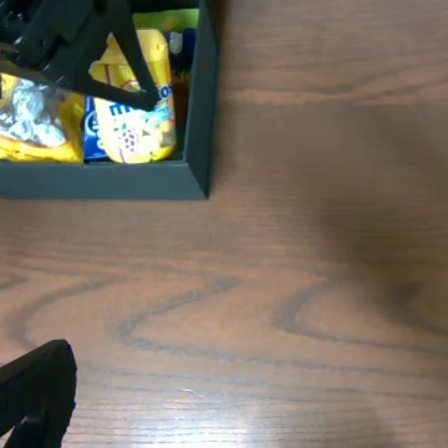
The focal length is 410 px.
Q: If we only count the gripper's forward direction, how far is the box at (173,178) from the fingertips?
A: 9.7 inches.
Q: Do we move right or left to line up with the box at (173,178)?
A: Left.
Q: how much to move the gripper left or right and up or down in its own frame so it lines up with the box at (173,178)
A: 3.0 inches left, 1.4 inches down.
